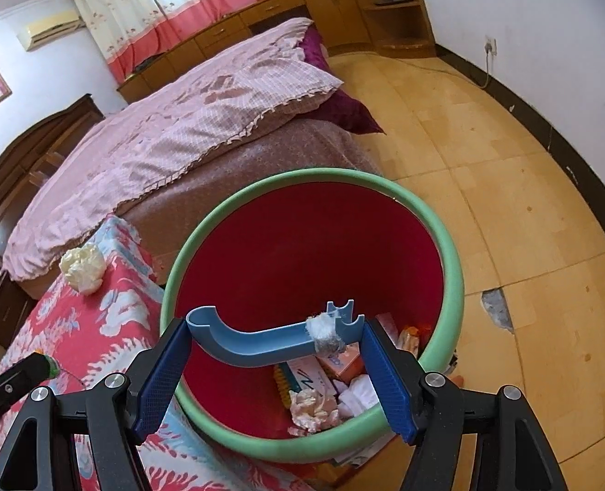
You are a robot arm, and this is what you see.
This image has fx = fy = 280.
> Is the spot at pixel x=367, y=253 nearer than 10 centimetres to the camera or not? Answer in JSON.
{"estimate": false}
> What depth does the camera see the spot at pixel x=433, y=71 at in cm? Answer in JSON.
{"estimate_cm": 145.2}
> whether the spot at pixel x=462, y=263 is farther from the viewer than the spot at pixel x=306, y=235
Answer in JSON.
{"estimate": true}
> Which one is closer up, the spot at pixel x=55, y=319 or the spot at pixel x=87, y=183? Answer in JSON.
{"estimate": "spot at pixel x=55, y=319"}
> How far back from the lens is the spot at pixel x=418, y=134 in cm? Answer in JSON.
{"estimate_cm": 109.7}
